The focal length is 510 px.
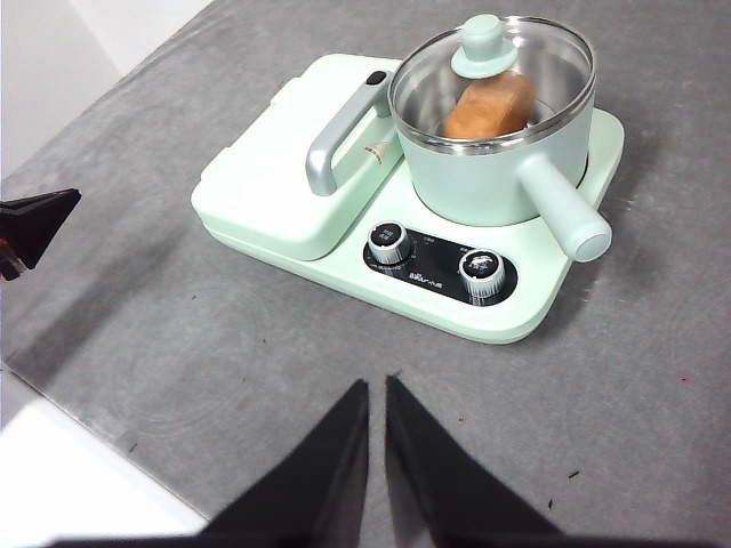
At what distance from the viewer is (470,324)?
382 mm

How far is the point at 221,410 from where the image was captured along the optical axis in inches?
17.76

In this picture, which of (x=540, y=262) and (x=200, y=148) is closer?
(x=540, y=262)

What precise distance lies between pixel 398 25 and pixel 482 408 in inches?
23.78

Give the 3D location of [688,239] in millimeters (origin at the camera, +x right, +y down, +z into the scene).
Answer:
(264, -28, 436)

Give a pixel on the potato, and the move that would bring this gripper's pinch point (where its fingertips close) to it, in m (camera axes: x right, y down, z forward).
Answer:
(490, 105), offset (0.087, -0.157, 0.269)

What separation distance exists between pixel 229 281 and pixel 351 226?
0.523 feet

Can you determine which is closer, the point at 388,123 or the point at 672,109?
the point at 388,123

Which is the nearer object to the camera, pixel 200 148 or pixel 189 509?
pixel 189 509

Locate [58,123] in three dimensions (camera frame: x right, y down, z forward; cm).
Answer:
(-82.0, -38.6, 134.1)

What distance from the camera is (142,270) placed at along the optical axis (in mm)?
585

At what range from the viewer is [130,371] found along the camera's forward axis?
1.646 ft

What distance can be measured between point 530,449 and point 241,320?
28.8 cm

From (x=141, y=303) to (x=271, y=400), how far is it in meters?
0.21

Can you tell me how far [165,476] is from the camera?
427mm

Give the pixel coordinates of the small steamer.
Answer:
(491,171)

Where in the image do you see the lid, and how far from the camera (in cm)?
[493,80], 39.9 cm

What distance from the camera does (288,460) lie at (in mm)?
84

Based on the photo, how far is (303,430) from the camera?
42.0 cm

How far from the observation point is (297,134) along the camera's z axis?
515 millimetres
